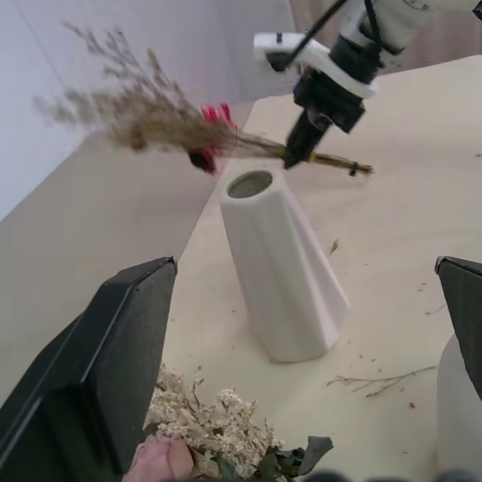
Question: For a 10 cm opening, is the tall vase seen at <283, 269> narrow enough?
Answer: yes

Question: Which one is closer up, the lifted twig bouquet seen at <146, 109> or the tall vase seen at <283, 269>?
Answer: tall vase

